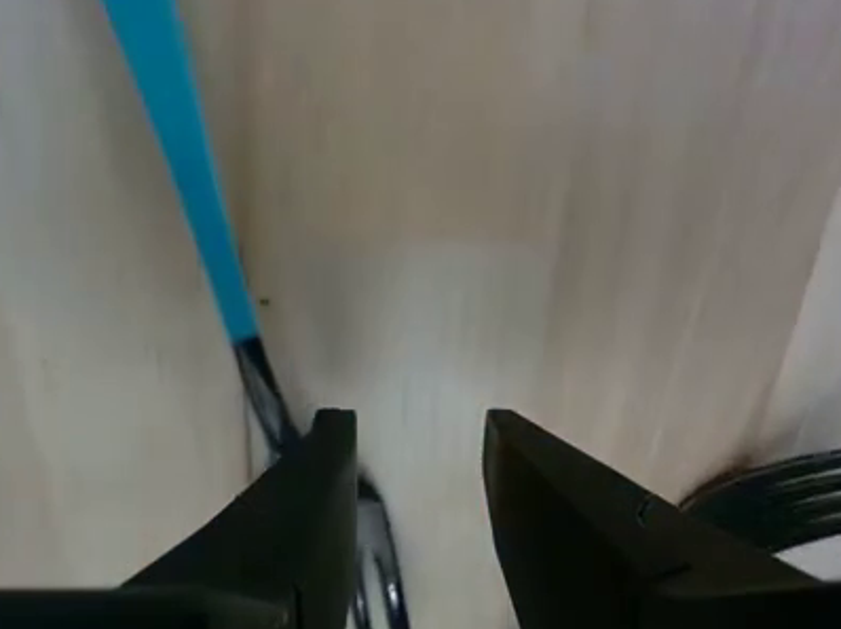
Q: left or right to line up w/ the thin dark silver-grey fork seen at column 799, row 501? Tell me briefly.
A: Should be right.
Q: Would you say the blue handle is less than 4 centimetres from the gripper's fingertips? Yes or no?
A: no
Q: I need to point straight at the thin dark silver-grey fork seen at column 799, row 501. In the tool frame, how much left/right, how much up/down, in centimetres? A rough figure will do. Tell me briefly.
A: Go 7 centimetres to the right and 2 centimetres down.
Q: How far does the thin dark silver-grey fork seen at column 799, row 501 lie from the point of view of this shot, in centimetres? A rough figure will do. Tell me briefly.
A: Roughly 13 centimetres.
